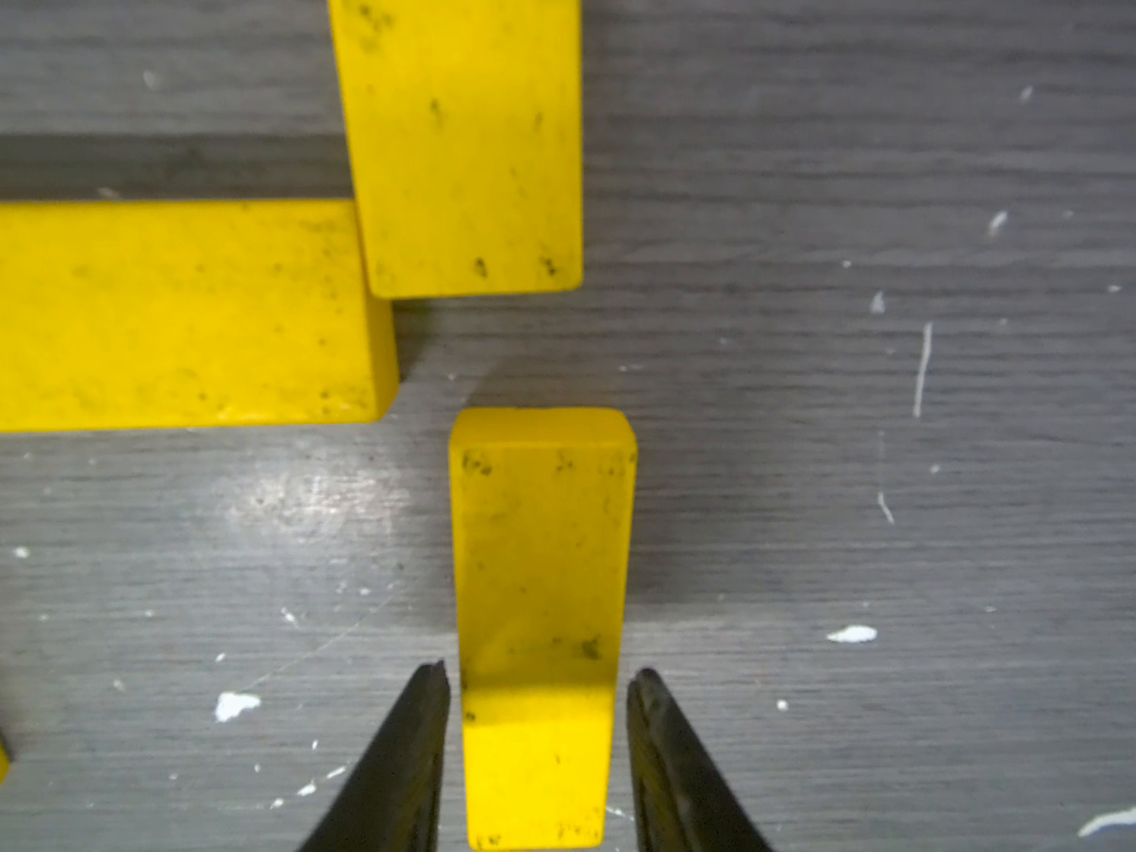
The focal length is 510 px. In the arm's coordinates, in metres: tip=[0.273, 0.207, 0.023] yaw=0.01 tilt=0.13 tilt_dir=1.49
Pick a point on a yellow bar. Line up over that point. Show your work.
Yellow bar: pixel (100, 314)
Spot straight below the gripper: (564, 689)
Gap right in the image: about -0.062 m
Gap up in the image: about 0.066 m
Image right, in the arm's axes = (cos(yaw), sin(yaw)) = (cos(0.01), sin(0.01)) = (1.000, 0.010)
Image up, in the arm's axes = (-sin(yaw), cos(yaw)) = (-0.010, 1.000)
Move = gap right * image right + gap up * image up = -0.062 * (1.000, 0.010) + 0.066 * (-0.010, 1.000) = (-0.063, 0.065) m
Goal = tip + move = (0.273, 0.207) + (-0.063, 0.065) = (0.210, 0.272) m
Distance to move = sqrt((-0.063)^2 + 0.065^2) = 0.091 m
Already lined up (within 0.02 m)? 0.091 >= 0.02, so no
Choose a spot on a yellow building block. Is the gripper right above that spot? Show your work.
Yellow building block: pixel (542, 469)
Spot straight below the gripper: (564, 689)
Gap right in the image: about -0.005 m
Gap up in the image: about 0.045 m
Image right, in the arm's axes = (cos(yaw), sin(yaw)) = (cos(0.01), sin(0.01)) = (1.000, 0.010)
Image up, in the arm's axes = (-sin(yaw), cos(yaw)) = (-0.010, 1.000)
Move = gap right * image right + gap up * image up = -0.005 * (1.000, 0.010) + 0.045 * (-0.010, 1.000) = (-0.005, 0.045) m
Goal = tip + move = (0.273, 0.207) + (-0.005, 0.045) = (0.268, 0.252) m
Distance to move = sqrt((-0.005)^2 + 0.045^2) = 0.045 m
Lined up (within 0.02 m)? 0.045 >= 0.02, so no
